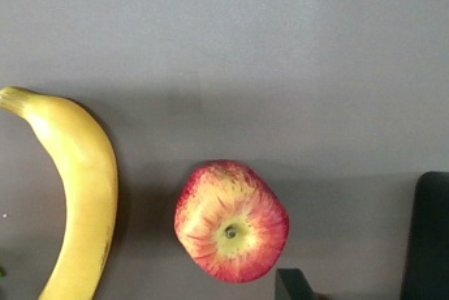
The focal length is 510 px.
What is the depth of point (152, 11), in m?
0.35
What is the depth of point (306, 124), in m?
0.35
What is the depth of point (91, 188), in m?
0.33
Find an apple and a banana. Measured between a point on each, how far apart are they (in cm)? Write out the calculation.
Apple: at (231, 219), depth: about 30.1 cm
Banana: at (81, 150), depth: about 32.7 cm
Gap in the image plane: about 10.1 cm
Depth gap = 32.7 - 30.1 = 2.6 cm
Distance = sqrt(gap in the image plane^2 + depth gap^2) = sqrt(10.1^2 + 2.6^2) = 10.4 cm
